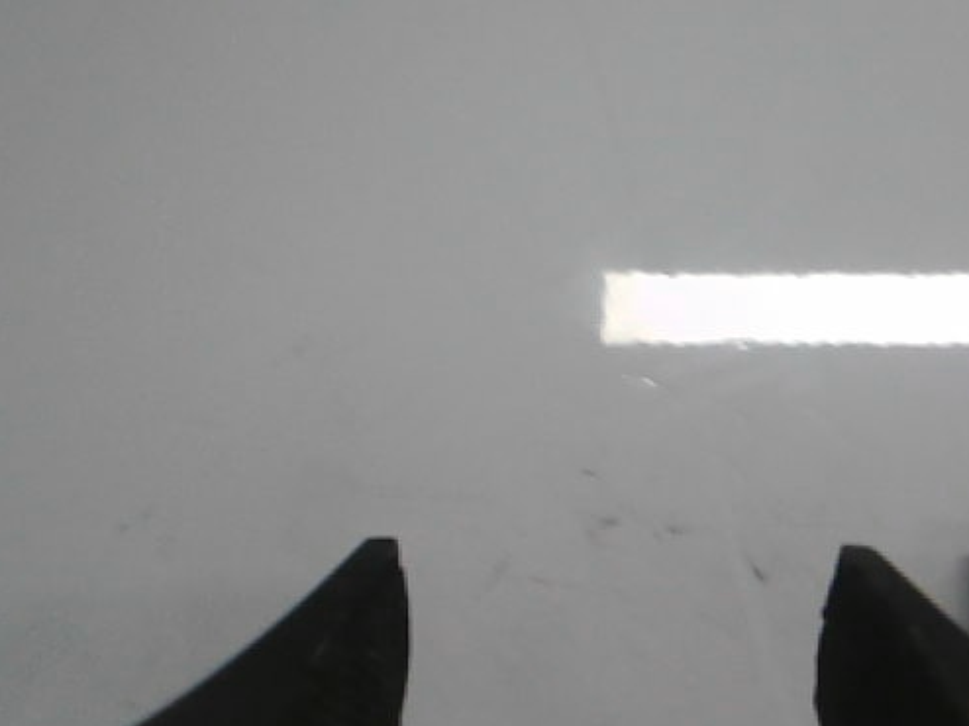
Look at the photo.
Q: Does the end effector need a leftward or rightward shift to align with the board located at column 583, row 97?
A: Left.
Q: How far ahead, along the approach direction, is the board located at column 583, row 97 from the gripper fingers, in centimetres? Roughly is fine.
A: About 28 centimetres.
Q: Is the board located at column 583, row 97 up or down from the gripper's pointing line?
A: Up.
